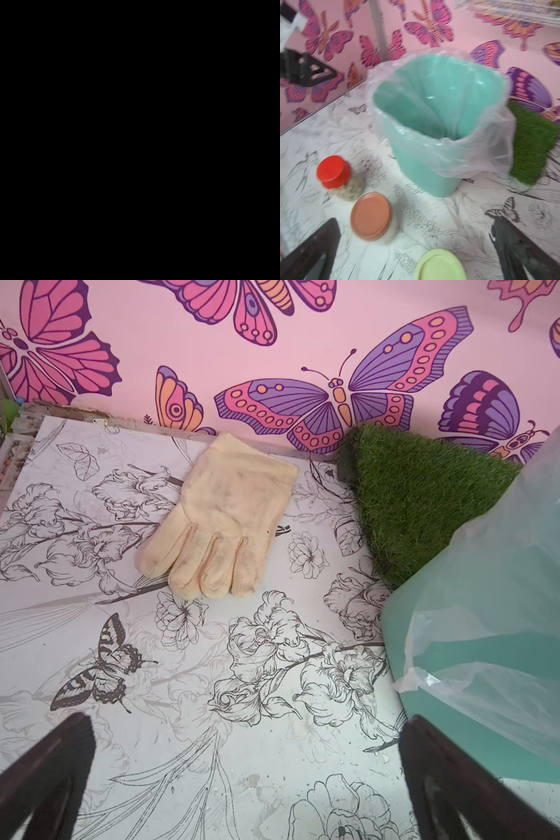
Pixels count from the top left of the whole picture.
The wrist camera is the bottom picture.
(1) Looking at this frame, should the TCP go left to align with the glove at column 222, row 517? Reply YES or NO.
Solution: YES
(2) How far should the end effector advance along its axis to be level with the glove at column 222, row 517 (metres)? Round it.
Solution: Roughly 0.31 metres
